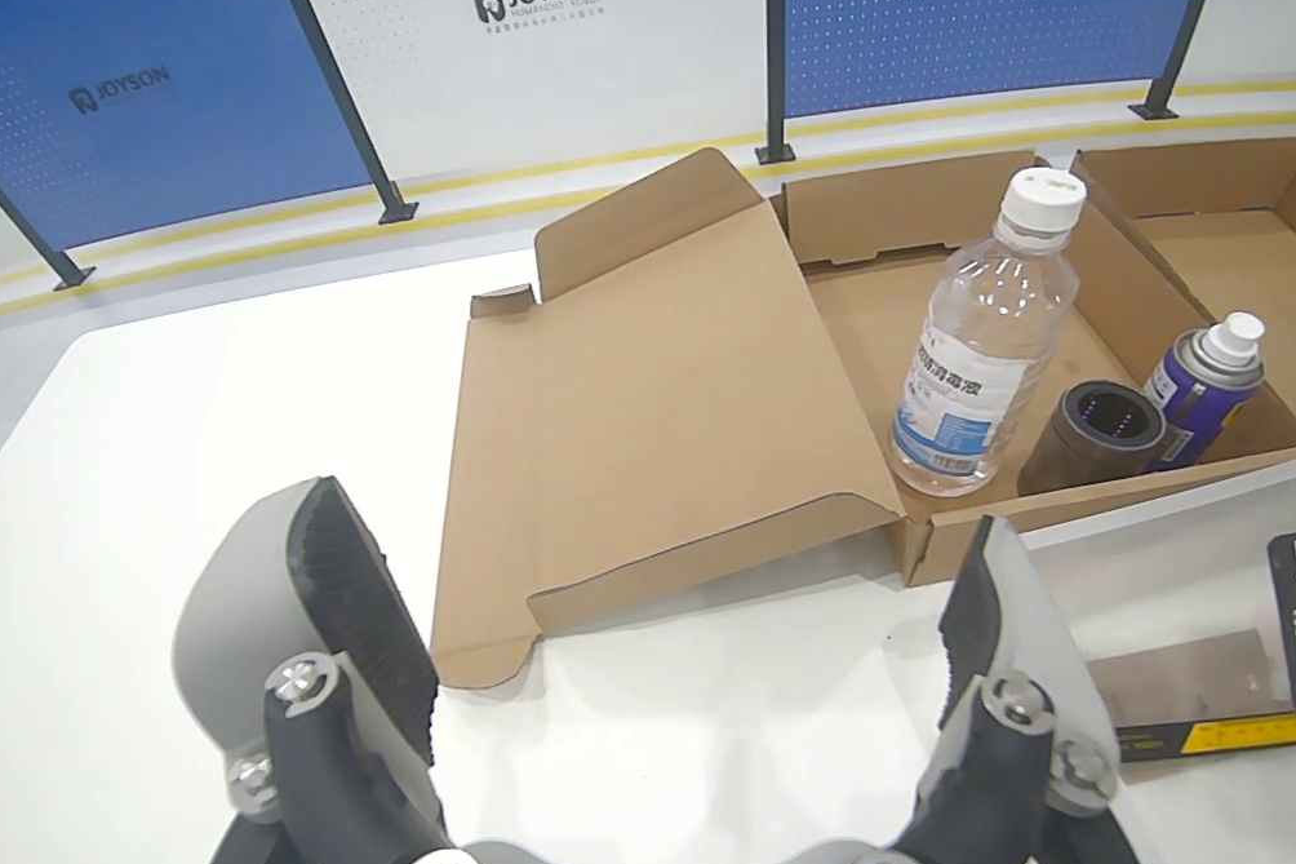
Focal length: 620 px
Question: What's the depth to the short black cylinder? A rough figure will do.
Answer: 0.30 m

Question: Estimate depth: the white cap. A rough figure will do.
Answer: 0.24 m

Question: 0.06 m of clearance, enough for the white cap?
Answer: Yep

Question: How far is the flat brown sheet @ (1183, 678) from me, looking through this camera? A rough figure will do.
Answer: 0.30 m

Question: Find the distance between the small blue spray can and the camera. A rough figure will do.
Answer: 0.29 m

